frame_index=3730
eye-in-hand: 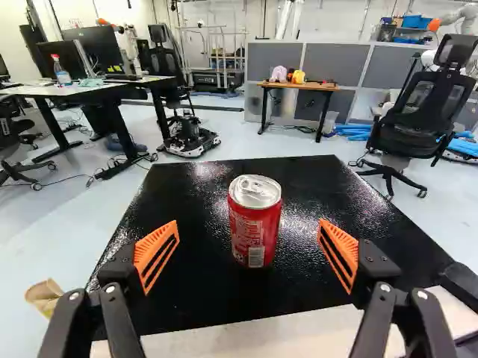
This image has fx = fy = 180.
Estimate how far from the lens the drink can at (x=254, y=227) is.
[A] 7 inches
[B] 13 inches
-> [A] 7 inches
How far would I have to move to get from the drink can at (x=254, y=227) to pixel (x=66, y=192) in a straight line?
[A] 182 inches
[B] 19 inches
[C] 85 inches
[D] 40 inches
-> [C] 85 inches
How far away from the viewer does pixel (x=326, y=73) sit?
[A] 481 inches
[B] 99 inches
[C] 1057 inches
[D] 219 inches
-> [B] 99 inches
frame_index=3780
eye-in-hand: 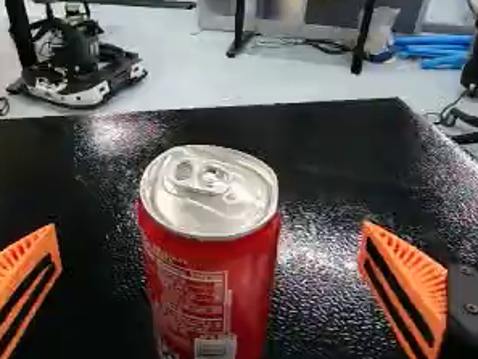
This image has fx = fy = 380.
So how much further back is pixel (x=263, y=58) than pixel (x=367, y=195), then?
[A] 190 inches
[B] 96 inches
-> [B] 96 inches
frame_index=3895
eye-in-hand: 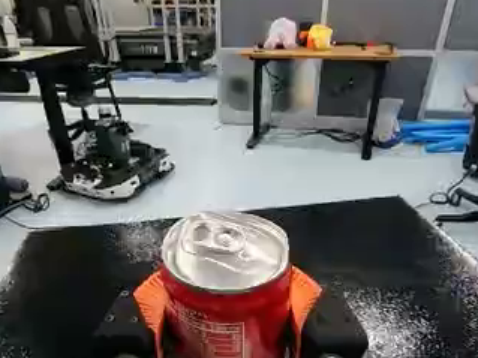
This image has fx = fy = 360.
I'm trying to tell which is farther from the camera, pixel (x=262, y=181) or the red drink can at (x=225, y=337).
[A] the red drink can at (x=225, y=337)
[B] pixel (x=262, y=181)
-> [B] pixel (x=262, y=181)
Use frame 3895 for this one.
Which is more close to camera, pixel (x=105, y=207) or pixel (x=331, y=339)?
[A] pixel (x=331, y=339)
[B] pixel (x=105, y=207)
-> [A] pixel (x=331, y=339)
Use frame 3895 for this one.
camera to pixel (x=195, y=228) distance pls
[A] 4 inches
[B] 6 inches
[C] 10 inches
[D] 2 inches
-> [B] 6 inches
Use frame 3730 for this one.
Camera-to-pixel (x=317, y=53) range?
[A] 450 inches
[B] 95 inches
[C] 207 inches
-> [B] 95 inches
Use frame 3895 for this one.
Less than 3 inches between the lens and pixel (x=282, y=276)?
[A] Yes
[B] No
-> [B] No
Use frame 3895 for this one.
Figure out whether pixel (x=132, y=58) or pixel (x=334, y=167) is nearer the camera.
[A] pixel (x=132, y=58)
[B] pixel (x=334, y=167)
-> [B] pixel (x=334, y=167)
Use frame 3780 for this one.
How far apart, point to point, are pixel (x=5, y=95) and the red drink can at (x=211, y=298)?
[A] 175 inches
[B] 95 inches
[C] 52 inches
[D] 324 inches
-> [B] 95 inches
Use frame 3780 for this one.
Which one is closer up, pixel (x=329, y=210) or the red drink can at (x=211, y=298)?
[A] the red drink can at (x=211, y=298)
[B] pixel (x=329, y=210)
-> [A] the red drink can at (x=211, y=298)
